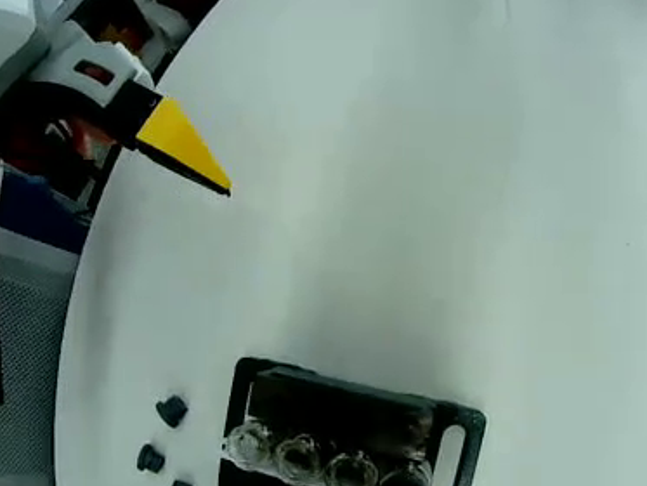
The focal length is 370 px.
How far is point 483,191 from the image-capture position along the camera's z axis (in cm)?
19.9

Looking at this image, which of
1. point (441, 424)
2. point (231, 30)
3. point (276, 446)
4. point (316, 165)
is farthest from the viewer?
point (231, 30)

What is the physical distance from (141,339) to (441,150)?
229 mm

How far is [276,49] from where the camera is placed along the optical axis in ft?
0.933

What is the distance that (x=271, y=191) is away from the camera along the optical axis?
23.2 cm

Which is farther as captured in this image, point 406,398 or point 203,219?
point 203,219

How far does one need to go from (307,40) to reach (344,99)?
86 millimetres

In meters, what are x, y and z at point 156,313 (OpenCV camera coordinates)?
(-0.113, 0.041, 0.226)

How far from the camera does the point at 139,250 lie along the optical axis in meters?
0.246

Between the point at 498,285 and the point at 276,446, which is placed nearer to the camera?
the point at 276,446

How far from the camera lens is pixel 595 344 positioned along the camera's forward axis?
154 mm

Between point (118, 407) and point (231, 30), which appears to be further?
point (231, 30)

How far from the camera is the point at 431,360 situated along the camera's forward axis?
6.88 inches

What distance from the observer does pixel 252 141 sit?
0.251m

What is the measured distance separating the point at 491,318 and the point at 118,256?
10.21 inches

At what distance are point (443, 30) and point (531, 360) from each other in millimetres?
256

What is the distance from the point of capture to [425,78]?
0.779ft

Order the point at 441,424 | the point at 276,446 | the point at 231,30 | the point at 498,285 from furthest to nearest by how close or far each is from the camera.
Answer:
the point at 231,30, the point at 498,285, the point at 441,424, the point at 276,446

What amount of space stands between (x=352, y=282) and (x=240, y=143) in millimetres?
133

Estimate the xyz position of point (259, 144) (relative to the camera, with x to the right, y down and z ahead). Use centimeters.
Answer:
(-4.6, -6.9, 24.8)

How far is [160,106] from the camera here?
0.133 metres

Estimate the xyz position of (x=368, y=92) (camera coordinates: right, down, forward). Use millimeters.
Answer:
(27, -107, 243)

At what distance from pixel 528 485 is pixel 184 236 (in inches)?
10.17
